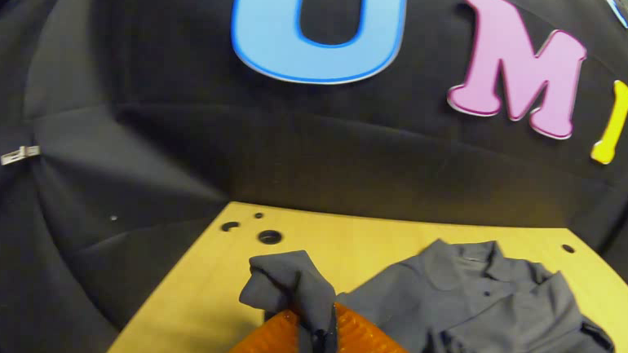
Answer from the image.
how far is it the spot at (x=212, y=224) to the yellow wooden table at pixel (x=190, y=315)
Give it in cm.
25.8 centimeters
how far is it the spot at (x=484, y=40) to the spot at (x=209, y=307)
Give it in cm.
68.2 centimeters
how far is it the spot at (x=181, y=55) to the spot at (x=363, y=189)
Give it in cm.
48.0 centimeters
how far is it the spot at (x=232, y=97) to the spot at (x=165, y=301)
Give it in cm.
40.4 centimeters
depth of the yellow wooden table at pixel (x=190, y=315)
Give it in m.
0.293 meters
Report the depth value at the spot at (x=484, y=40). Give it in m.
0.340 meters
